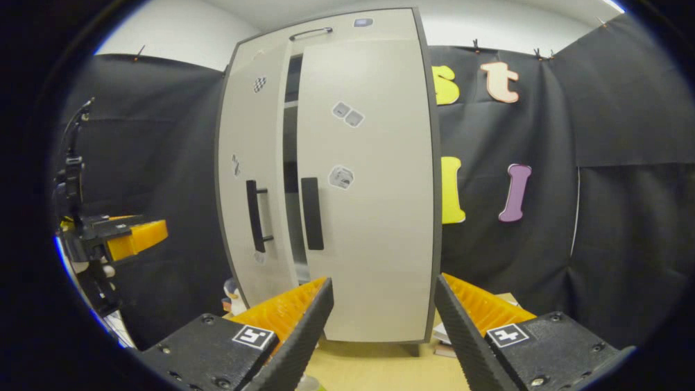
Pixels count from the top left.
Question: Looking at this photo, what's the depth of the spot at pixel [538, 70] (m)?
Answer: About 0.613 metres.

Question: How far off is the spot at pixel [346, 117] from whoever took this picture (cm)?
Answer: About 38.9 centimetres.

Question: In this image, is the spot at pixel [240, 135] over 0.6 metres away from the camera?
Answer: No.

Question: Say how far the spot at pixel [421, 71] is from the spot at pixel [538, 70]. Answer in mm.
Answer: About 953 millimetres.

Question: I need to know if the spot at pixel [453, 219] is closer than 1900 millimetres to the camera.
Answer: Yes.

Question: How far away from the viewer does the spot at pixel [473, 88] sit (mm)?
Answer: About 773 millimetres.

